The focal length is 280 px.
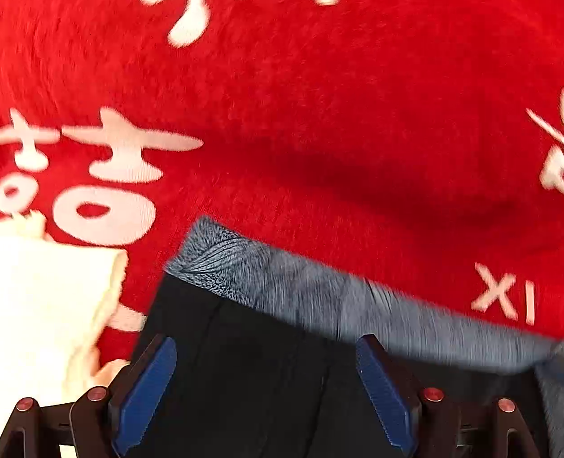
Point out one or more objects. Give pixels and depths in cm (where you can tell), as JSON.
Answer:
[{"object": "red printed cloth", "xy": [308, 114], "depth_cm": 19.8}, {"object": "grey patterned waistband", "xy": [352, 303], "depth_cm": 17.3}, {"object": "pants", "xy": [263, 428], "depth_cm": 12.8}, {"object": "cream towel", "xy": [7, 316]}]

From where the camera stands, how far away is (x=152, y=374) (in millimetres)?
82

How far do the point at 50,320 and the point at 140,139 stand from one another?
0.20 m

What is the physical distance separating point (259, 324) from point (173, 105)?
19.9cm

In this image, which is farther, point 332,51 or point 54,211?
point 54,211

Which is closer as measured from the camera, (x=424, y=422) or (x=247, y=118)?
(x=424, y=422)

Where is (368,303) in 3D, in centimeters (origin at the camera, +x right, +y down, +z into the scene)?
(5.8, 4.8, 17.4)

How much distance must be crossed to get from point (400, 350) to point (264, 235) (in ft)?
0.48

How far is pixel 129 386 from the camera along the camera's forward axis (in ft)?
0.22

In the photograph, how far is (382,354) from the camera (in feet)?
0.30

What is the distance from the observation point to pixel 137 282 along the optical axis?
7.86 inches

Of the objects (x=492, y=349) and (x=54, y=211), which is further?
(x=54, y=211)

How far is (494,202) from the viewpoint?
0.611 ft

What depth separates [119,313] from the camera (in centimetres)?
18.0

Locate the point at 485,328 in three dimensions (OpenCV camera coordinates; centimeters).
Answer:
(16.9, 7.4, 17.1)

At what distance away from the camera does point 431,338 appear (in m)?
0.17

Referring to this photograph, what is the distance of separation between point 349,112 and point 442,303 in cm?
18.5

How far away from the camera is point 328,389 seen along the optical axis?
0.484ft
